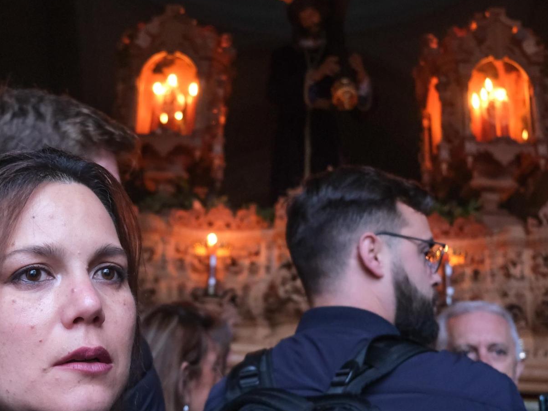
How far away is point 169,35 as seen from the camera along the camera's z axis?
6.96 metres

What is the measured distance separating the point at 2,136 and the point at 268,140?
8.85m

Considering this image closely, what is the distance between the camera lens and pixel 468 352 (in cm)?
287

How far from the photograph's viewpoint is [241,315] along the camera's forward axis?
17.2ft

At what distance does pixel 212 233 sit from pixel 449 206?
1794 mm

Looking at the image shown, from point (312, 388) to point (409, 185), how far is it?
78 centimetres

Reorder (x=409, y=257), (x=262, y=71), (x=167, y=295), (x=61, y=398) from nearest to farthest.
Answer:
1. (x=61, y=398)
2. (x=409, y=257)
3. (x=167, y=295)
4. (x=262, y=71)

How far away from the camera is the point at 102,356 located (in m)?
1.12

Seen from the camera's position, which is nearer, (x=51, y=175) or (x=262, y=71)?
(x=51, y=175)

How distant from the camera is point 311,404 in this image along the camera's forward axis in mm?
1422

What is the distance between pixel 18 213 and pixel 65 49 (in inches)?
301

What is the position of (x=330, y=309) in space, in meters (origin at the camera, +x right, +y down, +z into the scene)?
(0.14, 0.25, 1.89)

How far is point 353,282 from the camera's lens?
2.00 meters

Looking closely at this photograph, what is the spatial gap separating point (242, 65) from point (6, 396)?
998cm

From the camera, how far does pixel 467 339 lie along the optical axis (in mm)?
2861

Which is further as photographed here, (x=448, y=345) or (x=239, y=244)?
(x=239, y=244)

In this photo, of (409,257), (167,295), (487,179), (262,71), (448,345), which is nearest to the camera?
(409,257)

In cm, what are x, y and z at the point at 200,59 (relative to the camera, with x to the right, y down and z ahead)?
(-66, -132, 696)

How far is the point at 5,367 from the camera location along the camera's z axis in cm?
108

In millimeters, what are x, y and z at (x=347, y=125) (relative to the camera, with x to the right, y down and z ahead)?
(960, -1044, 10223)

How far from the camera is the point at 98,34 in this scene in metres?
9.20

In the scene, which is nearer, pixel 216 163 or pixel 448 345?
pixel 448 345

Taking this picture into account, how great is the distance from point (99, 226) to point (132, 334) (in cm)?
18
